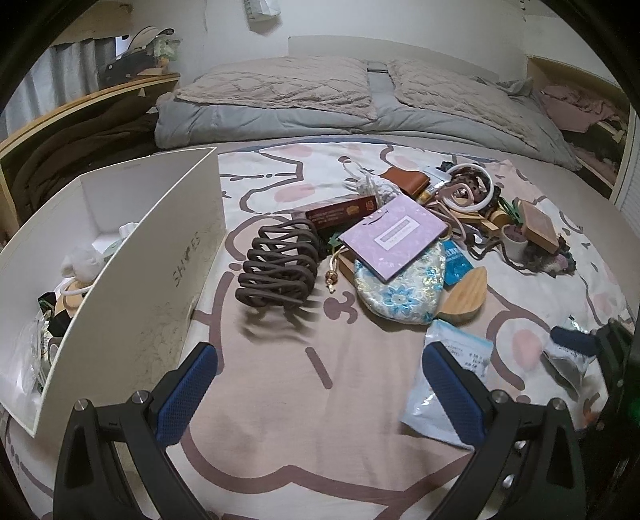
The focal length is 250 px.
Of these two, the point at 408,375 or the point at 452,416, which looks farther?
the point at 408,375

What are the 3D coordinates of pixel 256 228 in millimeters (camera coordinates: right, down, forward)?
(-77, -59, 300)

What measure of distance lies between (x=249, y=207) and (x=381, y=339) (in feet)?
0.869

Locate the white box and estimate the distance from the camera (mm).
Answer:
(131, 256), 114 mm

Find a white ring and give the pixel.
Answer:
[472,191]

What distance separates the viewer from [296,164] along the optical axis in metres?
0.433

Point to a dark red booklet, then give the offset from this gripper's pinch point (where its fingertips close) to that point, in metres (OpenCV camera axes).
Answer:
(339,212), offset (0.024, -0.101, 0.125)

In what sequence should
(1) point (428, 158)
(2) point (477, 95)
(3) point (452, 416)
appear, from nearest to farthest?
(3) point (452, 416) < (1) point (428, 158) < (2) point (477, 95)

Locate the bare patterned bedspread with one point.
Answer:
(280, 399)

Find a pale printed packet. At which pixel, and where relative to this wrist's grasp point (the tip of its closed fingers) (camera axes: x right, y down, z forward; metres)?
[425,399], offset (0.073, 0.048, 0.008)

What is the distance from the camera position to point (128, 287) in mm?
112

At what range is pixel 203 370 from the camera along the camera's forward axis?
91 millimetres

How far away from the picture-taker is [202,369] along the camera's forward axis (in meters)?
0.090

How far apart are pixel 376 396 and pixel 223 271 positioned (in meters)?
0.187

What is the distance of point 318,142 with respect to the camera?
47.2 cm

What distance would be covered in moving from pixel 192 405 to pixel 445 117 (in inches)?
38.97

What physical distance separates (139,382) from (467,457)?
0.219 meters

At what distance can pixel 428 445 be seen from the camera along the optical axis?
0.393ft

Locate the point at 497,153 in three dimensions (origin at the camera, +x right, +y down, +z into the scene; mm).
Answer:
(665, -451, 644)

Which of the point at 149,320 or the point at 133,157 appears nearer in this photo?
the point at 149,320

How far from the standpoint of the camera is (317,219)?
24.9cm

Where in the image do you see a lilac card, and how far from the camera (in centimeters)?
(396, 235), 22.5 centimeters

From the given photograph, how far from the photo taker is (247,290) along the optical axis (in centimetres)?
17.2
